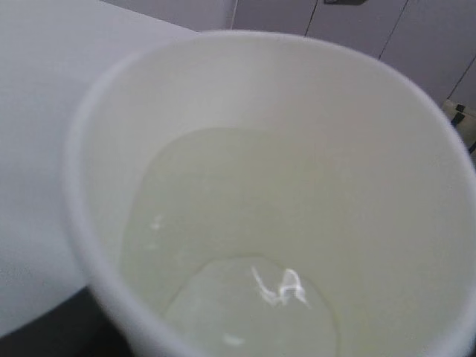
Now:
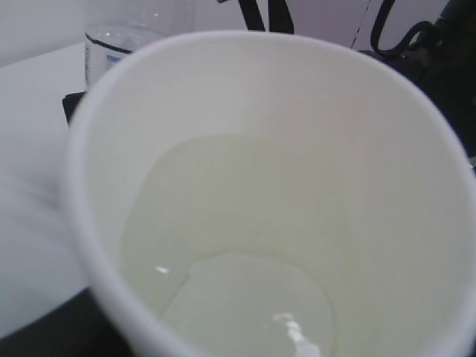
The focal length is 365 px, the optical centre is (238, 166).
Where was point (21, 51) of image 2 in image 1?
out of view
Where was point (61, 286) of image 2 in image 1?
[6, 249]
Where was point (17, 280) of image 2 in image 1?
out of view
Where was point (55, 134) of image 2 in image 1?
out of view
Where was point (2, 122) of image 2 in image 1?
out of view
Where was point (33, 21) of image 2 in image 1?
out of view
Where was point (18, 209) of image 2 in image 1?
out of view
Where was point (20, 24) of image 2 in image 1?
out of view
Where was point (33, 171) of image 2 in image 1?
out of view
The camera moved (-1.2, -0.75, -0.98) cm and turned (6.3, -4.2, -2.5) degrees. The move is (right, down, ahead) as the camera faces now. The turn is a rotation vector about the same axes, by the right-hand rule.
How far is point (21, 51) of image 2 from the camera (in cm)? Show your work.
Same point in image 1: out of view, so can't triangulate
Depth ≈ 45.4 cm
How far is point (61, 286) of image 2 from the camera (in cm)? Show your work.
Same point in image 1: (6, 249)
Lens distortion: small
Without the rotation = (6, 249) rotated by (-6.3, 4.2, 2.5) degrees = (32, 278)
Shift in x = 32 − 61 = -29 px
Pixels from centre = 32 − 238 = -206 px
Depth = (focal length × move right − pixels from centre × move ahead) ÷ shift = (365 × (-1.2) − (-206) × (-0.98)) ÷ (-29) = (-438 − 201.88) ÷ (-29) = -639.88 ÷ (-29) = 22.1 cm
